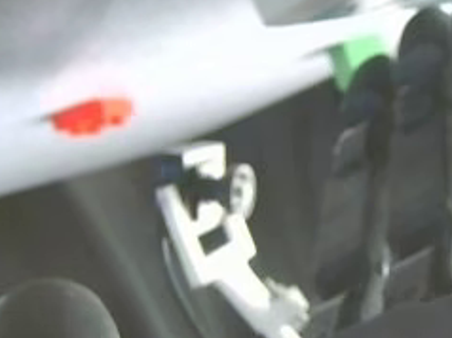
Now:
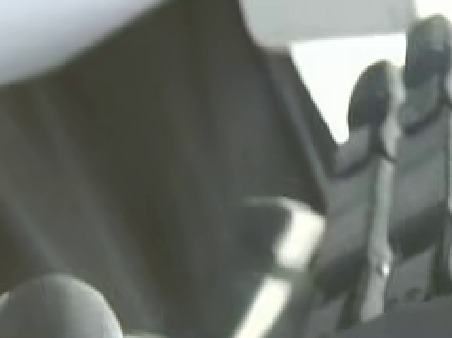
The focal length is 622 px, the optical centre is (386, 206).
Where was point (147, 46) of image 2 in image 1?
[256, 131]
